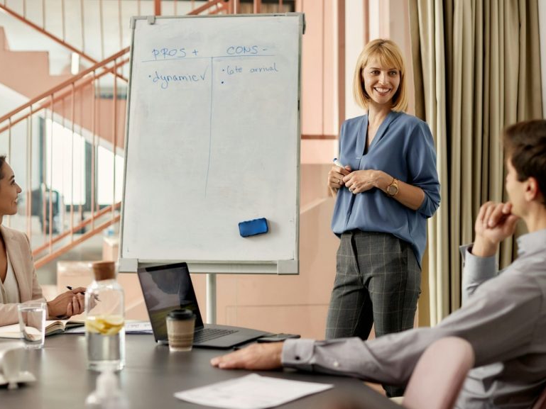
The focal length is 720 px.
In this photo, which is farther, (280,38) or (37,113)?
(37,113)

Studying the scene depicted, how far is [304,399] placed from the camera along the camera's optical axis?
126cm

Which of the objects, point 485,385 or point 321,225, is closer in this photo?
point 485,385

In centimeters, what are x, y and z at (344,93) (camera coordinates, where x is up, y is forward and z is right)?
(63, 413, 41)

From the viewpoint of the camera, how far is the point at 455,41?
3.29 metres

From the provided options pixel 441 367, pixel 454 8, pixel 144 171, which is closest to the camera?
pixel 441 367

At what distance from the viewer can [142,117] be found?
8.89 ft

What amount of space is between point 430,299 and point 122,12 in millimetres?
4586

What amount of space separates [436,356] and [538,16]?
248 centimetres

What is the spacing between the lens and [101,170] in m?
4.97

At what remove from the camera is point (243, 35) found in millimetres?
2732

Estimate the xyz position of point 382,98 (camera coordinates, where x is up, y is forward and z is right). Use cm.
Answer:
(37, 253, 38)

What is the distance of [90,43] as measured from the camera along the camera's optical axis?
272 inches

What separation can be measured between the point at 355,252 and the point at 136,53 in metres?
1.13

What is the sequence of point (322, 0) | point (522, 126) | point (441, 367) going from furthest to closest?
point (322, 0) → point (522, 126) → point (441, 367)

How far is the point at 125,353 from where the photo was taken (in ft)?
5.47

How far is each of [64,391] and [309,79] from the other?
327cm

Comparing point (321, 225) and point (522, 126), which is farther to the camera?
point (321, 225)

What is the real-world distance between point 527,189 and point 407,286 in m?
1.05

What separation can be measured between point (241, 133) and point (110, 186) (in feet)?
8.46

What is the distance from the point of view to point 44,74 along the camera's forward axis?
546 cm

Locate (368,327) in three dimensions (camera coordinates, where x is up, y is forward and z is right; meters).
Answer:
(-0.43, 2.54, 0.34)

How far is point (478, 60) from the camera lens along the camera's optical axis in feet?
10.9
